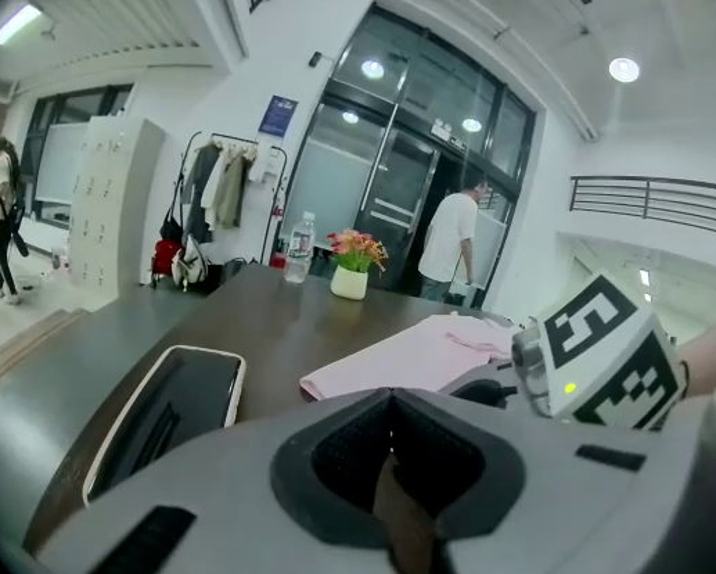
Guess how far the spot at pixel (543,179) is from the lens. Approx. 2.608 m
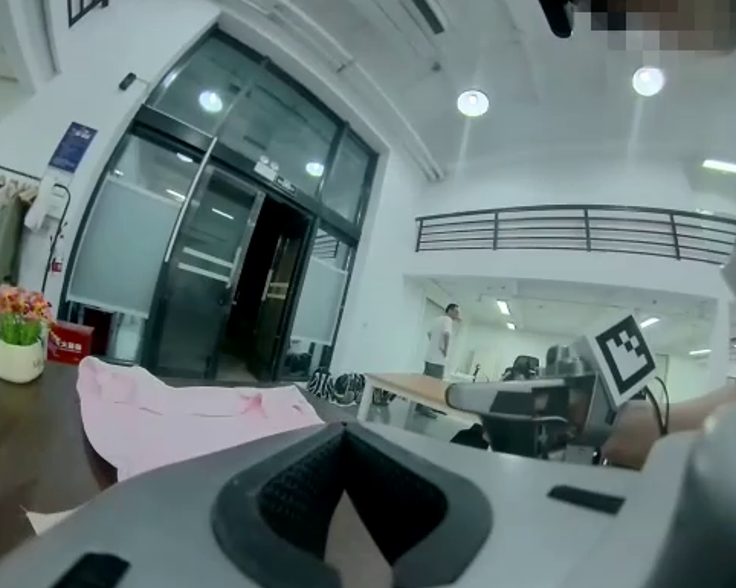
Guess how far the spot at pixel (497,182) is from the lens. Approx. 4.054 m
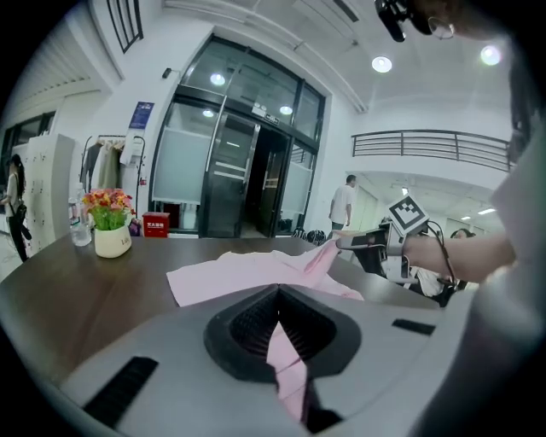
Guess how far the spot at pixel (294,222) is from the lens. Approx. 3.653 m
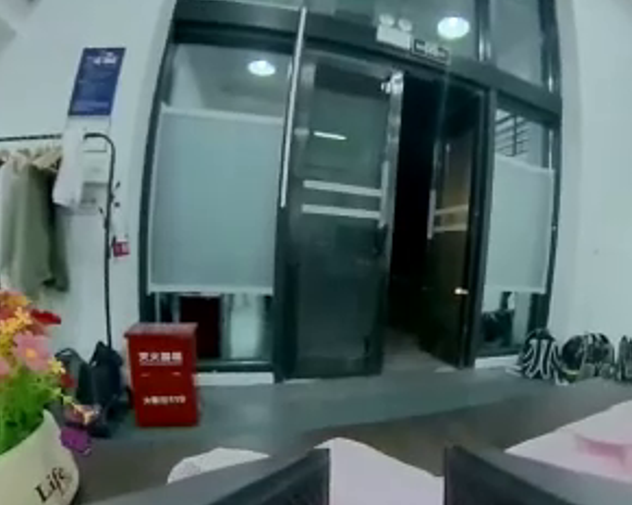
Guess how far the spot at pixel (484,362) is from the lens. Approx. 2.594 m
